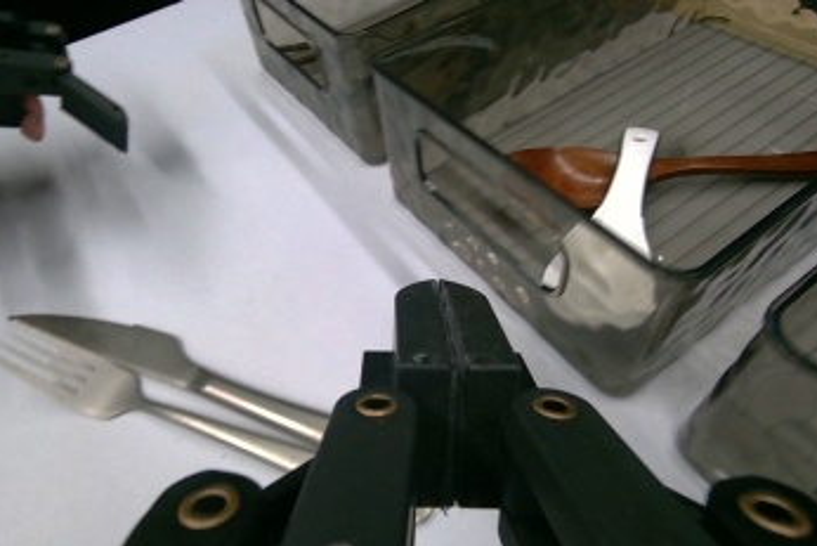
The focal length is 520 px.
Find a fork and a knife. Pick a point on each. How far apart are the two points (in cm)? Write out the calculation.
Fork: pixel (97, 386), depth ≈ 22.2 cm
Knife: pixel (140, 348), depth ≈ 23.1 cm
Gap in the image plane ≈ 2.1 cm
Depth gap = 23.1 − 22.2 = 0.9 cm
Distance = √(gap in the image plane² + depth gap²) = √(2.1² + 0.9²) = 2.3 cm
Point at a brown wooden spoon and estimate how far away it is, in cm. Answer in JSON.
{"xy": [574, 171], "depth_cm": 23.2}
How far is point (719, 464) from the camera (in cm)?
15.8
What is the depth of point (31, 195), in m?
0.32
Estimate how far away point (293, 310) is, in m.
0.23
